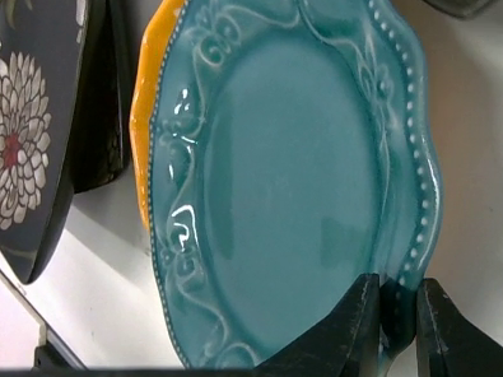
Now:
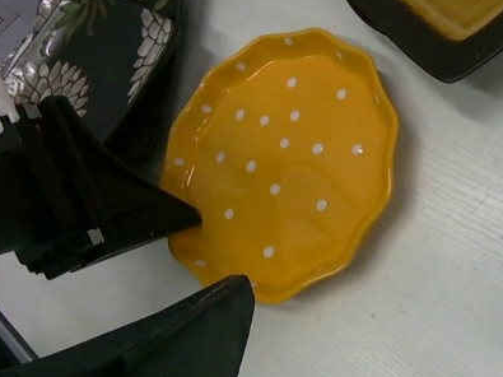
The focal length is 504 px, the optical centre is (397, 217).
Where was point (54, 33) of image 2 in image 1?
out of view
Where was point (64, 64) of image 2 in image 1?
[18, 55]
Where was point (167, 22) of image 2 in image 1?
out of view
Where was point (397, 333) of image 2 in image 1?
out of view
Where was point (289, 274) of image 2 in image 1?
hidden
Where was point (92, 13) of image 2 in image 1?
out of view
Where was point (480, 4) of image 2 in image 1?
out of view
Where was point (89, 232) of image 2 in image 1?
moved
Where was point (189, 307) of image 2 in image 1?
on the gripper
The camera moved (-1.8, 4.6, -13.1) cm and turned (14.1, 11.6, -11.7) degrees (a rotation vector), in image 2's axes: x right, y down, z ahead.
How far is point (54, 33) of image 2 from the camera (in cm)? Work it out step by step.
Match in image 1: out of view, so can't triangulate
Estimated depth ≈ 46.8 cm
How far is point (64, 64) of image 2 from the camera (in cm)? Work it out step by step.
Match in image 1: (18, 55)
Lens distortion: too large to triangulate
Estimated depth ≈ 45.8 cm
